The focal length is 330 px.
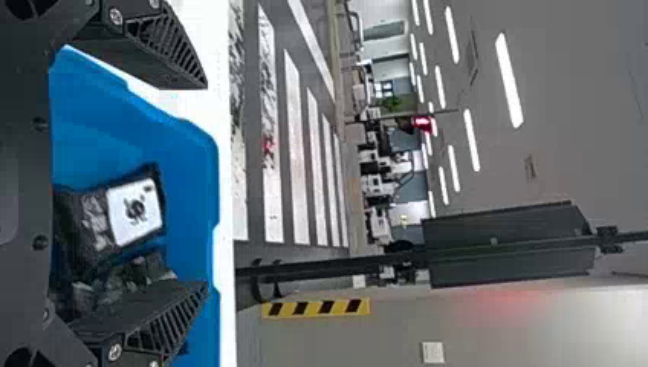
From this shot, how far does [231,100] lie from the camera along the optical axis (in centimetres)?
236.9

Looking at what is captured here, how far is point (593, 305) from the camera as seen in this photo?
77.05 inches

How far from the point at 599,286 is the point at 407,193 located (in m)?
7.876

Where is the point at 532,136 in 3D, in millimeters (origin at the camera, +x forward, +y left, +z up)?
(3852, -2377, 528)

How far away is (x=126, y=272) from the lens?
0.279 metres

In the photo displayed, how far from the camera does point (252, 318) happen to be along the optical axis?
2254mm

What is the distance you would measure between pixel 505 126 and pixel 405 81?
4.065 m

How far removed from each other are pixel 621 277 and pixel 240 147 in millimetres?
2917

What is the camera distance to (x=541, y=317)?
6.583 ft

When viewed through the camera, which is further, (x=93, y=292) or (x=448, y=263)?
(x=448, y=263)

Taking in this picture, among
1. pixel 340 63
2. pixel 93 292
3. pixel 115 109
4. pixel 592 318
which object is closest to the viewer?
pixel 93 292

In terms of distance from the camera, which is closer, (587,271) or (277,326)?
(587,271)

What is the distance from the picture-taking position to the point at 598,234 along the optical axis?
1385 mm

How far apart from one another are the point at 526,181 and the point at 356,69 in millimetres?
5082

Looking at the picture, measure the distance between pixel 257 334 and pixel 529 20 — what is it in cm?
404.8

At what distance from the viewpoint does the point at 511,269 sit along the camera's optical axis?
1.535m

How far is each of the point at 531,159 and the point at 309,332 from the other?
3.323 metres

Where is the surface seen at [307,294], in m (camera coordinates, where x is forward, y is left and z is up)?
(2.584, 0.165, -0.876)

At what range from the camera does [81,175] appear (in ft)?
1.093

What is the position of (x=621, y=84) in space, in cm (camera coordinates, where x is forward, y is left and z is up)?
(234.7, -208.1, 69.3)

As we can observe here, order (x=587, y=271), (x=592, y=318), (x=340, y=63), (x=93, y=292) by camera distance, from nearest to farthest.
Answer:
(x=93, y=292)
(x=587, y=271)
(x=592, y=318)
(x=340, y=63)

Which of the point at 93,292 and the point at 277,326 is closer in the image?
the point at 93,292

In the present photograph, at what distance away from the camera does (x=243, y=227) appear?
7.604 ft
